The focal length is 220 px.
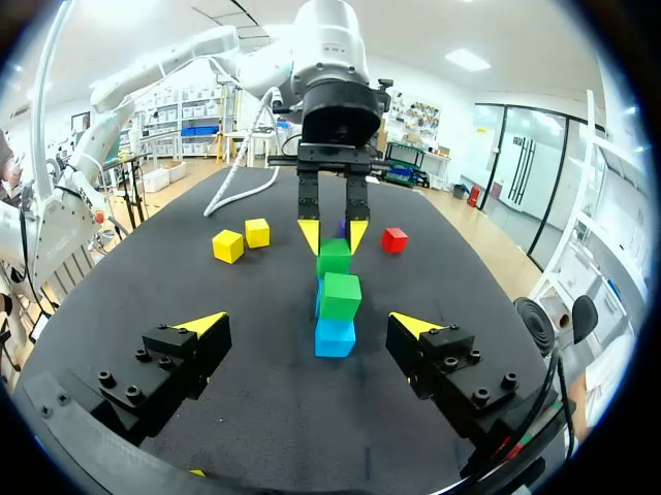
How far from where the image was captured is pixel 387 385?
154mm

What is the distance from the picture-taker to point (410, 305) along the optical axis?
243mm

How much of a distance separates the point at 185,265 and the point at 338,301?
208 millimetres

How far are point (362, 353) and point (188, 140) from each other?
5189 millimetres

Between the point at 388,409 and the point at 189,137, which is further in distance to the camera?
the point at 189,137

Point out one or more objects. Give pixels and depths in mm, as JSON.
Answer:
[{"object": "green cube", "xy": [340, 295], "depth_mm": 168}]

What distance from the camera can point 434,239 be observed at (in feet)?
1.328

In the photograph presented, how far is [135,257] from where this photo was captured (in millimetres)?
241

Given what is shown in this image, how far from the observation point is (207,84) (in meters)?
3.220

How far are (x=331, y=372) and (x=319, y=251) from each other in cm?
11.7

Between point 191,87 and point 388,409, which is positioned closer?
point 388,409

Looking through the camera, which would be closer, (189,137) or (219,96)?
(219,96)

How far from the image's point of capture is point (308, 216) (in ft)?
0.704

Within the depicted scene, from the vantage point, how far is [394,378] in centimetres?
15.9

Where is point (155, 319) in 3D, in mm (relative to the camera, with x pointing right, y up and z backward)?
(-168, -83, -171)

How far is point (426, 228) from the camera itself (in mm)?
445

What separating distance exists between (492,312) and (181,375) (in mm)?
361

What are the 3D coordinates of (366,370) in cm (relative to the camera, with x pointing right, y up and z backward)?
(4.4, -11.7, -16.7)
